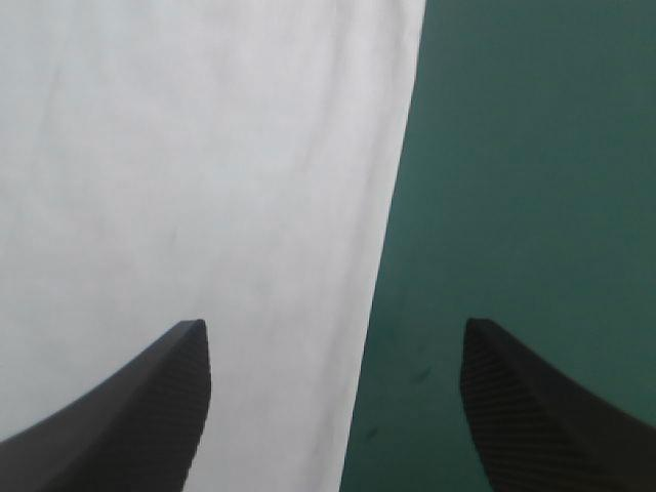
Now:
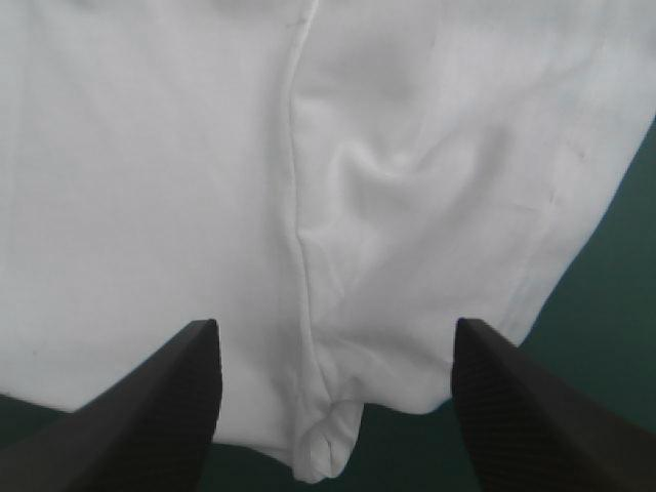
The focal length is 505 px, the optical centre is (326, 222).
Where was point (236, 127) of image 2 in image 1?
[195, 205]
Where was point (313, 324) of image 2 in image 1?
[262, 369]
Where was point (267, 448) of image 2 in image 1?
out of view
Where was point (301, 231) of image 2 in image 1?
[252, 288]
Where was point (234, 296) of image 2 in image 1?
hidden
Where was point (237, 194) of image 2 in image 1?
[195, 260]
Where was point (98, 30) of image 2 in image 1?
[71, 125]
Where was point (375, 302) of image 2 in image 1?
[315, 344]
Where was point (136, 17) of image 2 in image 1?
[109, 117]
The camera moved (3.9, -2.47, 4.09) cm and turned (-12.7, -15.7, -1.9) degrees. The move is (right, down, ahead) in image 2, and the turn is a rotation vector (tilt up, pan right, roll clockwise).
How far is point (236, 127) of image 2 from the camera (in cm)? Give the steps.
In image 1: (195, 205)
Lens distortion: small
With the camera's turn undone = (195, 205) rotated by (12.7, 15.7, 1.9) degrees = (337, 90)
Disparity in x = 337 − 236 = 101 px
Pixels from centre = 337 − 326 = 11 px
Depth = (focal length × move right − pixels from centre × move ahead) ÷ disparity = (505 × 3.9 − 11 × 4.09) ÷ 101 = (1969.5 − 44.99) ÷ 101 = 1924.51 ÷ 101 = 19.1 cm
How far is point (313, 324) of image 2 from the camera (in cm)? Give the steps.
In image 1: (262, 369)
Lens distortion: small
With the camera's turn undone = (262, 369) rotated by (12.7, 15.7, 1.9) degrees = (399, 253)
Disparity in x = 399 − 313 = 86 px
Pixels from centre = 399 − 326 = 73 px
Depth = (focal length × move right − pixels from centre × move ahead) ÷ disparity = (505 × 3.9 − 73 × 4.09) ÷ 86 = (1969.5 − 298.57) ÷ 86 = 1670.93 ÷ 86 = 19.4 cm
